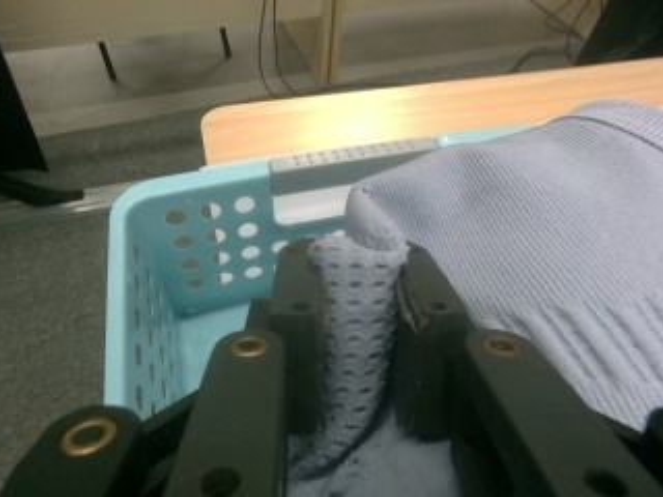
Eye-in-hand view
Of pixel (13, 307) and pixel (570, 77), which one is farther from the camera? pixel (13, 307)
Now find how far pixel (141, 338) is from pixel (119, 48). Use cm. 172.1
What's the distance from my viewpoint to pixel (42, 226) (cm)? 106.7
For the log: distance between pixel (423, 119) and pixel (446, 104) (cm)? 3.3
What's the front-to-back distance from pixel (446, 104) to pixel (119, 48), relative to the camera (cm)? 113.7
